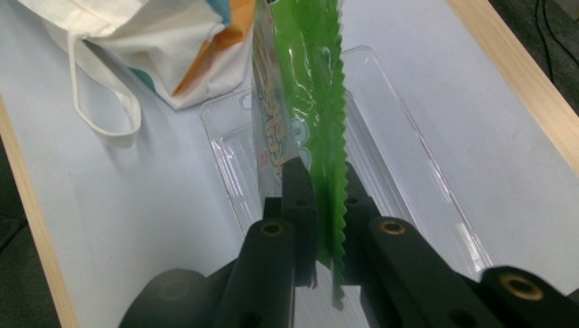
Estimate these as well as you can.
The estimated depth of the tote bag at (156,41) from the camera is 25.9 cm.
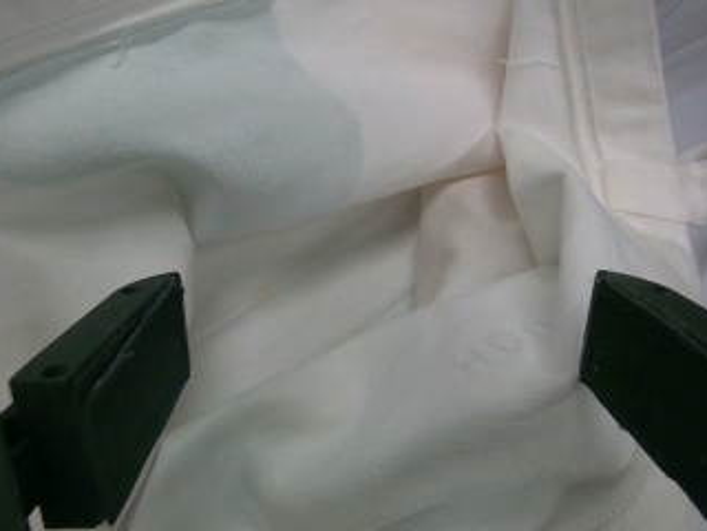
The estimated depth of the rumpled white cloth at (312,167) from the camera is 15.4 cm.
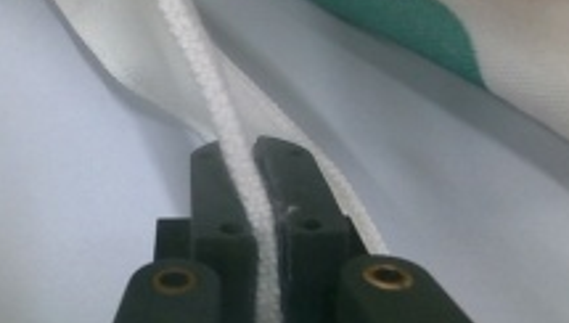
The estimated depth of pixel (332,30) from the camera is 14.3 cm.
